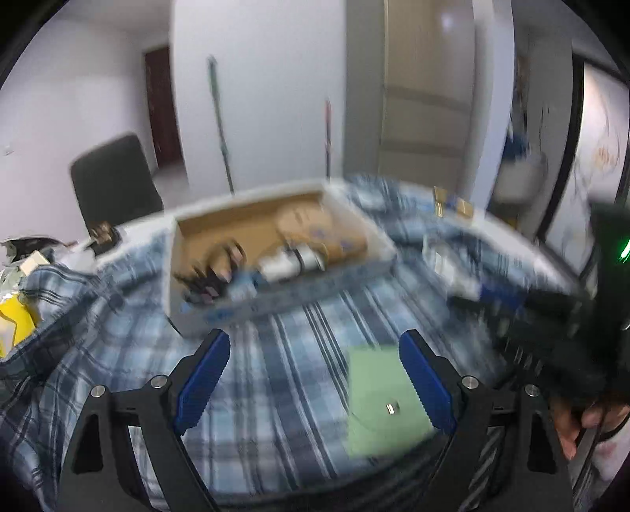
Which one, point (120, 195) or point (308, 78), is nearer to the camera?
point (120, 195)

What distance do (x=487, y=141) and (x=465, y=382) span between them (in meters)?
1.60

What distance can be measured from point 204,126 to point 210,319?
1.29m

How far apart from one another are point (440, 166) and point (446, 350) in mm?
1125

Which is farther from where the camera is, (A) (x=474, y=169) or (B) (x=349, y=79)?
(A) (x=474, y=169)

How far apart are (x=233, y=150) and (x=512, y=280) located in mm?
1380

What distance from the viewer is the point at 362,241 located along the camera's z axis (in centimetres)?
29.3

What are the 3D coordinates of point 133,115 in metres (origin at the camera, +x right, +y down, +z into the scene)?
(-2.480, -2.059, 2.114)

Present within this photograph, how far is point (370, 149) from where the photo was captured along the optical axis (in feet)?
3.32

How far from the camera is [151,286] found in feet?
0.86

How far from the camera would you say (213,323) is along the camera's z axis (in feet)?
0.68

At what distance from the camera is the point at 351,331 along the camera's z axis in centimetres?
22.3

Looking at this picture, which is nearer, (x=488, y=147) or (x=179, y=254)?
(x=179, y=254)

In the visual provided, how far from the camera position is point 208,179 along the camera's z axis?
1.27 metres

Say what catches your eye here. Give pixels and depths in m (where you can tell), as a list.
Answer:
- box (276, 244)
- shirt (276, 374): 0.187 m
- fridge (429, 87): 0.744 m
- green pouch (384, 402): 0.160 m
- cable (453, 272)

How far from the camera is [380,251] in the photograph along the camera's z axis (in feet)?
0.90

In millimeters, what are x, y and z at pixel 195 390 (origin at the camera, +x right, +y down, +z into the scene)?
(-44, 46, 72)

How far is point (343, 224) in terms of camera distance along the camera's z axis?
34.5 cm
